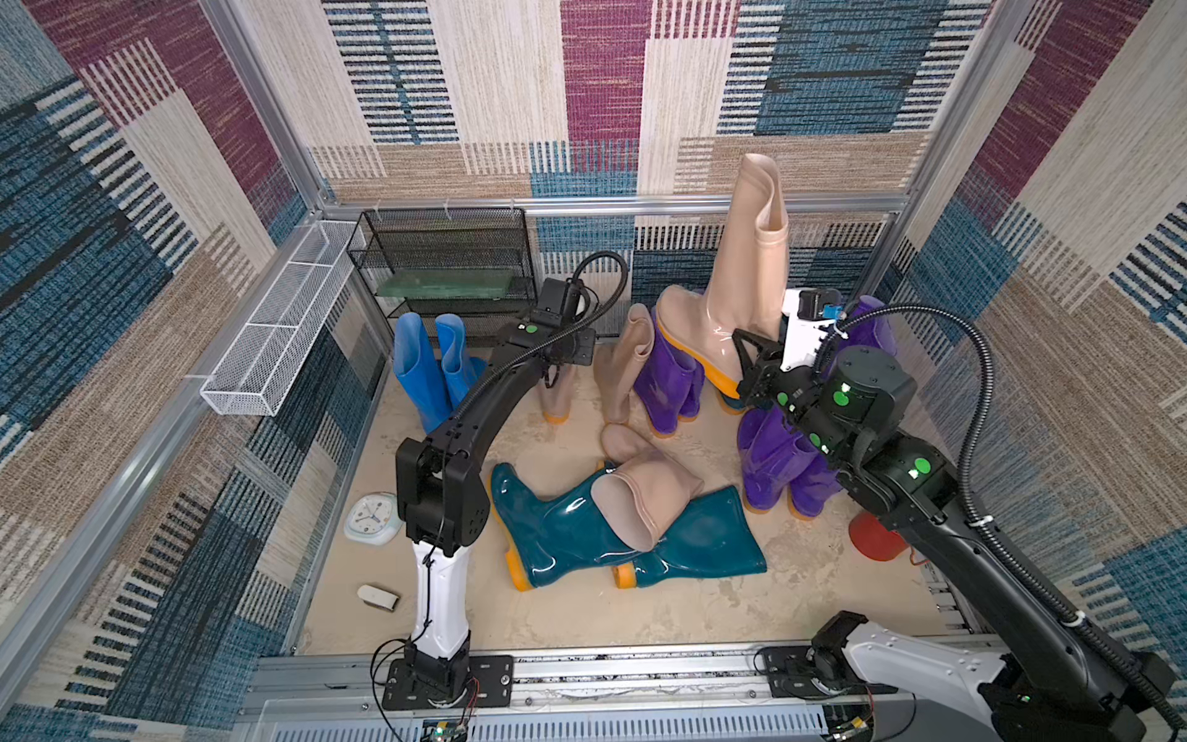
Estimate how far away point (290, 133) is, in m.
0.83
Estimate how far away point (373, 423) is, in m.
1.07
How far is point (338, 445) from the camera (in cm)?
102.3
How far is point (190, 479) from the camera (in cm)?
65.5
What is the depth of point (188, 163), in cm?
65.7
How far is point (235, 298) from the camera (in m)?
0.74
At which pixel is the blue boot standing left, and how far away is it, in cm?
(415, 363), 82.6 cm
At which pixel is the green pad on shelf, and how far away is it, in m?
(400, 283), 0.997 m
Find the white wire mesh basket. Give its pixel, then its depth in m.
(254, 372), 0.719 m
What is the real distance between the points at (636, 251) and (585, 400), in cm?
36.4
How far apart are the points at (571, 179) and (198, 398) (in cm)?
71.2
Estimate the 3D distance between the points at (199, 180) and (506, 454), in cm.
67.6
